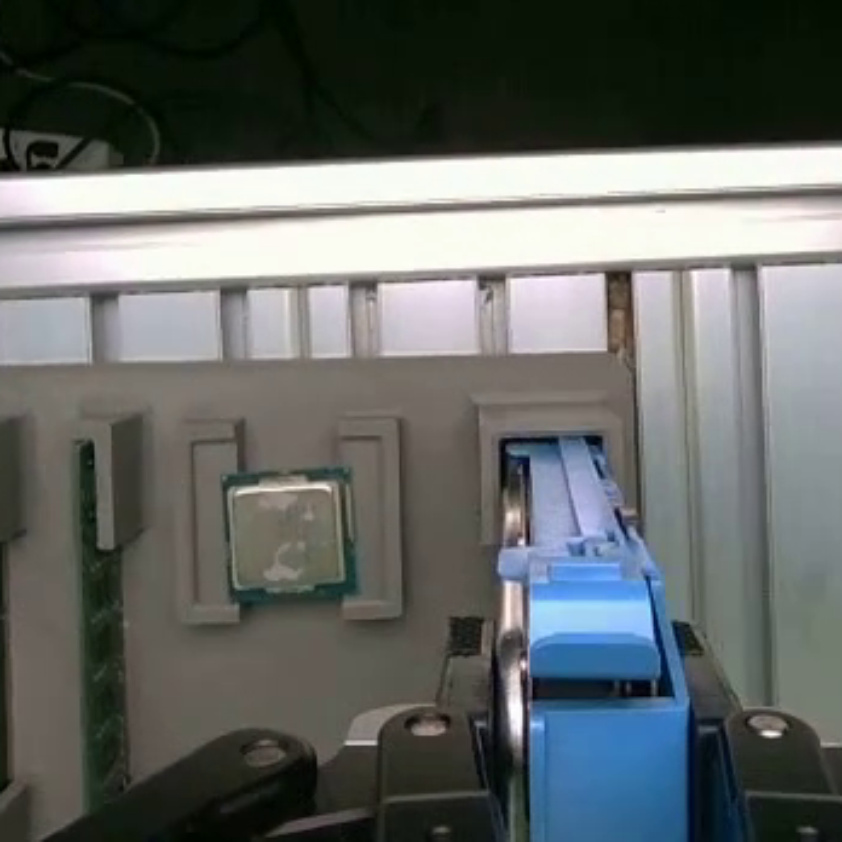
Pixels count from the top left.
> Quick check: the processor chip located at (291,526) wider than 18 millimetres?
Yep
